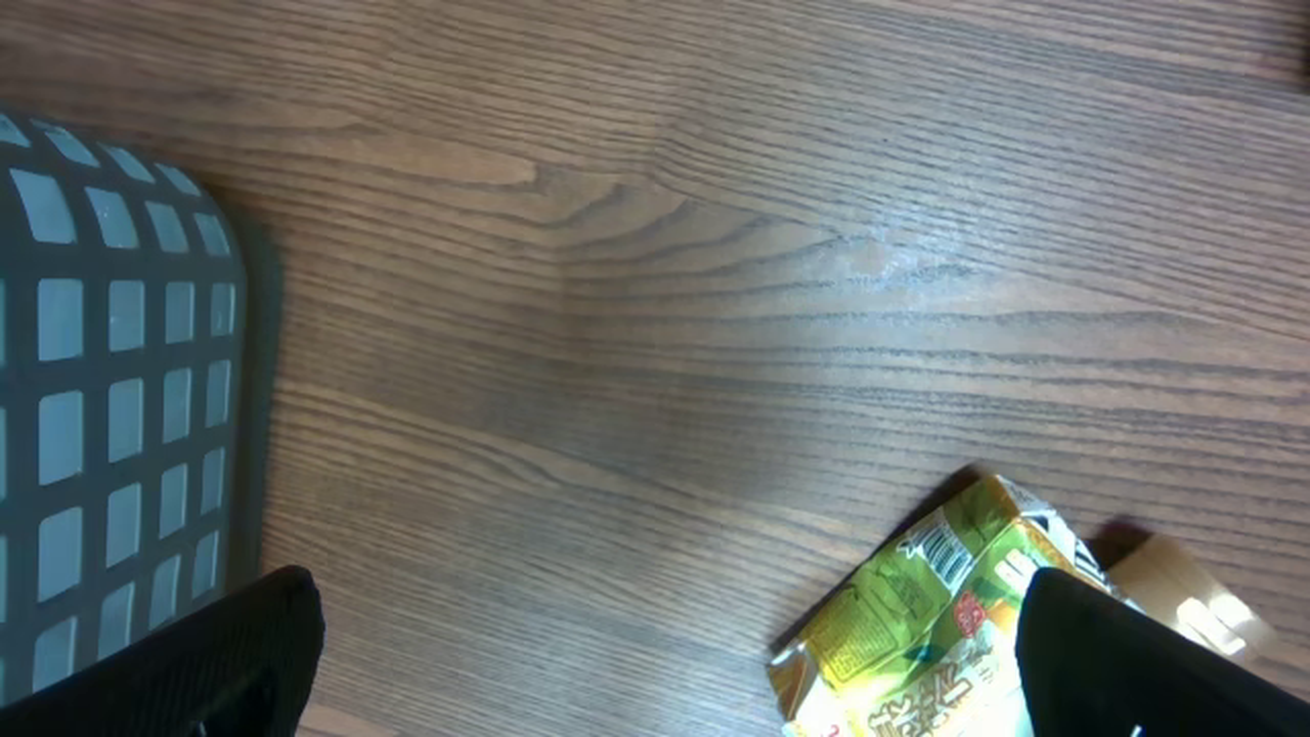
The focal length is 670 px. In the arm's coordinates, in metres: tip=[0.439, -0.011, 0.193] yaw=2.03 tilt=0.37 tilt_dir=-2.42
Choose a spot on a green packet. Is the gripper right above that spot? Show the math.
Green packet: at (893, 668)
Going straight down, the gripper lands at: (700, 400)
Offset right in the picture ≈ 0.078 m
Offset up in the picture ≈ -0.098 m
Picture right, in the arm's axes = (cos(yaw), sin(yaw)) = (cos(2.03), sin(2.03)) = (-0.443, 0.896)
Picture up, in the arm's axes = (-sin(yaw), cos(yaw)) = (-0.896, -0.443)
Move = offset right × picture right + offset up × picture up = 0.078 × (-0.443, 0.896) + (-0.098) × (-0.896, -0.443) = (0.053, 0.113) m
Target = tip + move = (0.439, -0.011) + (0.053, 0.113) = (0.492, 0.102) m
Length of the move = √(0.053² + 0.113²) = 0.125 m
Lined up (within 0.02 m)? 0.125 ≥ 0.02, so no
